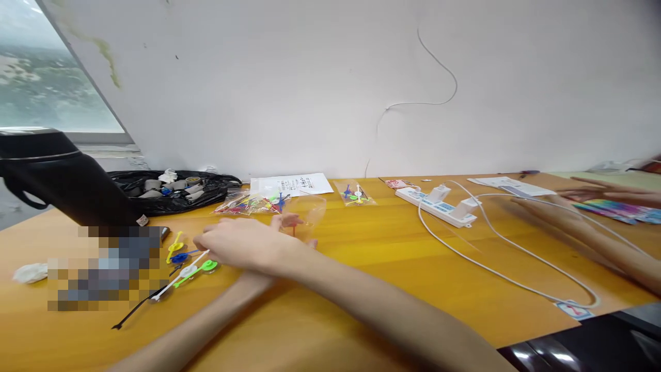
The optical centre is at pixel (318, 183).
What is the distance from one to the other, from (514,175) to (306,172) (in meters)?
1.08

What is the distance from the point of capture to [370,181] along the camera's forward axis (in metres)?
0.68

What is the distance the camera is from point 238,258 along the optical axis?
0.18 metres

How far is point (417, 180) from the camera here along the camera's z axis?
0.74m

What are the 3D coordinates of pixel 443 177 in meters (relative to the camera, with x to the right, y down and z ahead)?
(0.578, -0.039, 0.756)

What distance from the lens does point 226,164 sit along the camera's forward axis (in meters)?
0.59

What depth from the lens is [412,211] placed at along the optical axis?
0.47m

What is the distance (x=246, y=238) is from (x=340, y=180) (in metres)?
0.45

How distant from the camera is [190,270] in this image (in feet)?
0.89

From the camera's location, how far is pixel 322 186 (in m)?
0.59

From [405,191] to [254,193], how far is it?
1.644ft

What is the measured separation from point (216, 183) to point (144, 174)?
223 millimetres

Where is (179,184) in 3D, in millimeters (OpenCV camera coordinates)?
(-448, 1, 524)

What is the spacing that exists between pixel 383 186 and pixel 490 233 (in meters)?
0.33

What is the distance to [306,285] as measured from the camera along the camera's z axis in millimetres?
166

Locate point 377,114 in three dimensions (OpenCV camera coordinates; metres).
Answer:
(0.197, -0.314, 0.551)

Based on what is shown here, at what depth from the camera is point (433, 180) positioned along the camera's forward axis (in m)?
0.73
